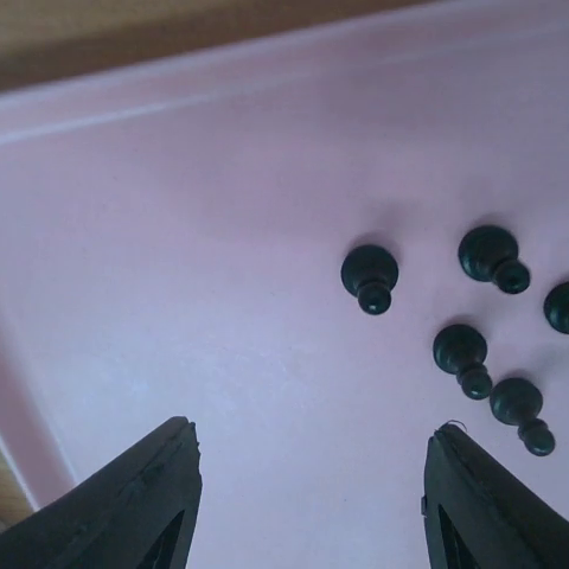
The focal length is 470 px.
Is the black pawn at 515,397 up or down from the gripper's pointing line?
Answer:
It's down.
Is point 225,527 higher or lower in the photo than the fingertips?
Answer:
Point 225,527 is lower in the photo.
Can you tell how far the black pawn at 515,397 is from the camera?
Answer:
Somewhere near 0.141 m.
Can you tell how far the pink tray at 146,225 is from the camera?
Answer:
Somewhere near 0.129 m.
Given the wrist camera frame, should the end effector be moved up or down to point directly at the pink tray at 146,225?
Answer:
Up, as the camera sees it.
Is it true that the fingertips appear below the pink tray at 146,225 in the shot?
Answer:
Yes.
